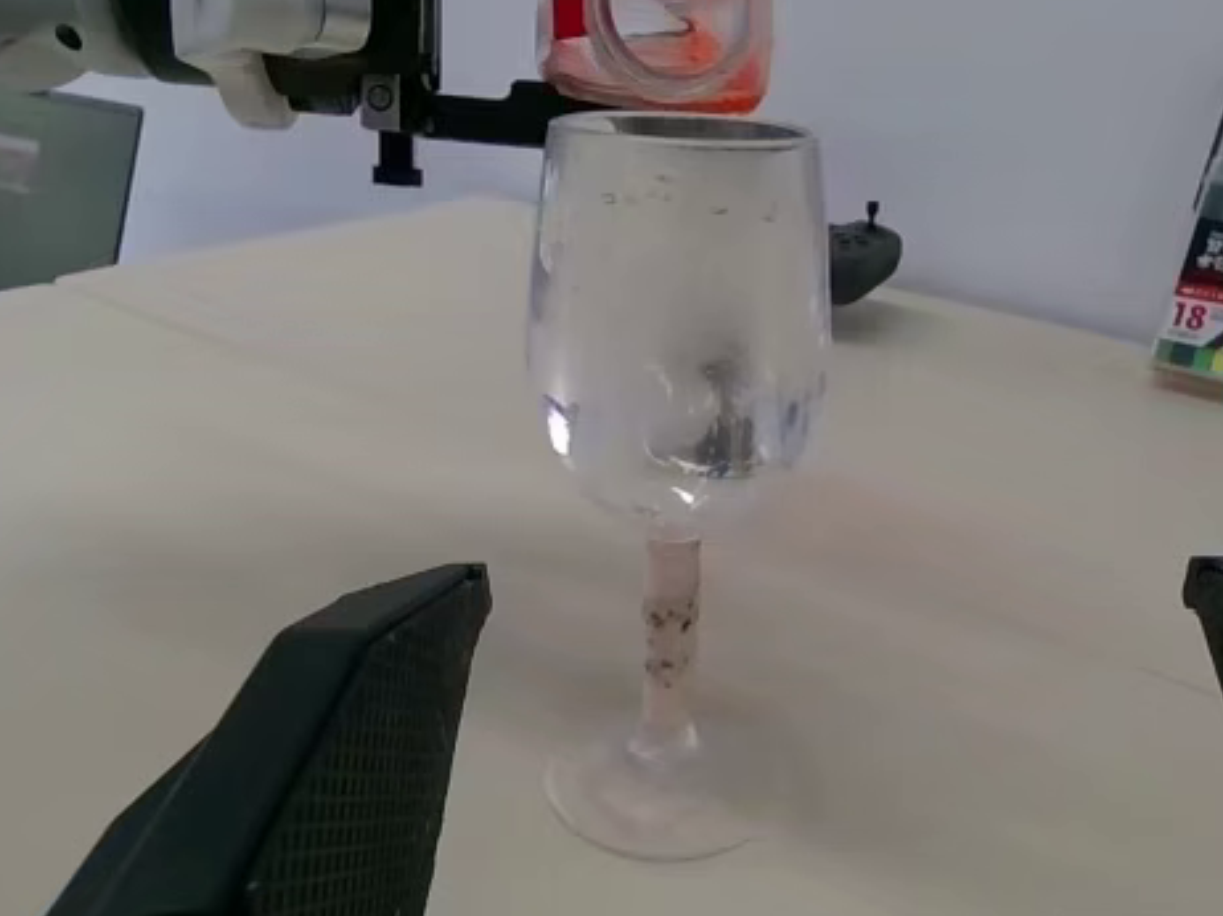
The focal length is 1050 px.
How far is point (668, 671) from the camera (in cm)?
28.4
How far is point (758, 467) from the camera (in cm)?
24.1
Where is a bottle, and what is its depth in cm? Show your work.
Pixel: (657, 1)
Edges: (541, 4), (771, 19)
Span in pixels = sqrt((771 - 541)**2 + (19 - 4)**2) = 230 px
Physical span ~ 5.9 cm
Distance from the camera = focal length * physical span / span in pixels = 1050 * 5.9 / 230 = 26.9 cm
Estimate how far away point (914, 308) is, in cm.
72.6
